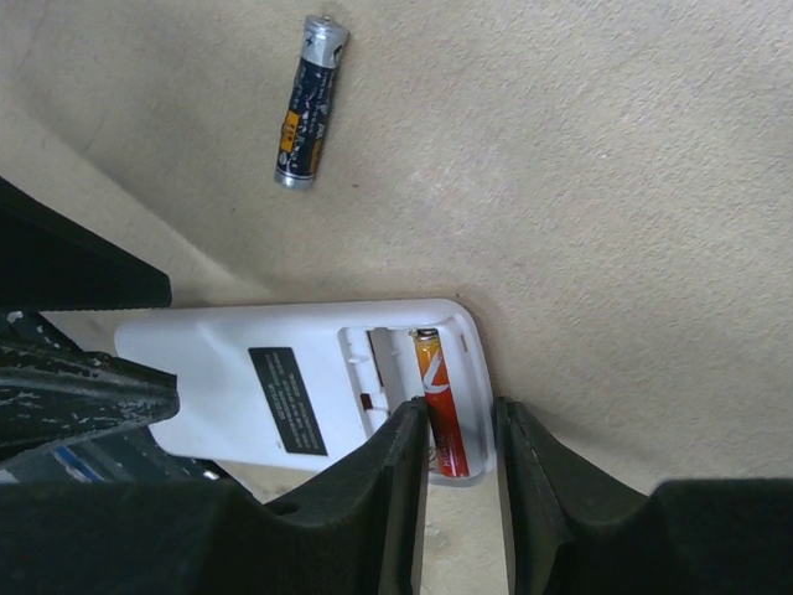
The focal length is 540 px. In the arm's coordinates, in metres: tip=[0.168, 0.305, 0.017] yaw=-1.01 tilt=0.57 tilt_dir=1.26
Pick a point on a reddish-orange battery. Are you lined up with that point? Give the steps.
Reddish-orange battery: at (447, 439)
Spot straight below the gripper: (464, 400)
Error right in the picture ≈ -0.002 m
Error up in the picture ≈ -0.008 m
Picture right, in the arm's axes = (cos(yaw), sin(yaw)) = (cos(-1.01), sin(-1.01)) = (0.532, -0.847)
Picture up, in the arm's axes = (-sin(yaw), cos(yaw)) = (0.847, 0.532)
Move = error right * picture right + error up * picture up = -0.002 * (0.532, -0.847) + (-0.008) * (0.847, 0.532) = (-0.008, -0.003) m
Target = tip + move = (0.168, 0.305) + (-0.008, -0.003) = (0.160, 0.302) m
Length of the move = sqrt((-0.008)^2 + (-0.003)^2) = 0.009 m
Lined up (within 0.02 m)? 0.009 < 0.02, so yes
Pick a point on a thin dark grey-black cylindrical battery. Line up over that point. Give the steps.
Thin dark grey-black cylindrical battery: at (324, 34)
Spot straight below the gripper: (464, 400)
Error right in the picture ≈ -0.032 m
Error up in the picture ≈ 0.091 m
Picture right, in the arm's axes = (cos(yaw), sin(yaw)) = (cos(-1.01), sin(-1.01)) = (0.532, -0.847)
Picture up, in the arm's axes = (-sin(yaw), cos(yaw)) = (0.847, 0.532)
Move = error right * picture right + error up * picture up = -0.032 * (0.532, -0.847) + 0.091 * (0.847, 0.532) = (0.060, 0.076) m
Target = tip + move = (0.168, 0.305) + (0.060, 0.076) = (0.228, 0.381) m
Length of the move = sqrt(0.060^2 + 0.076^2) = 0.097 m
Lined up before moving (within 0.02 m)? 0.097 >= 0.02, so no
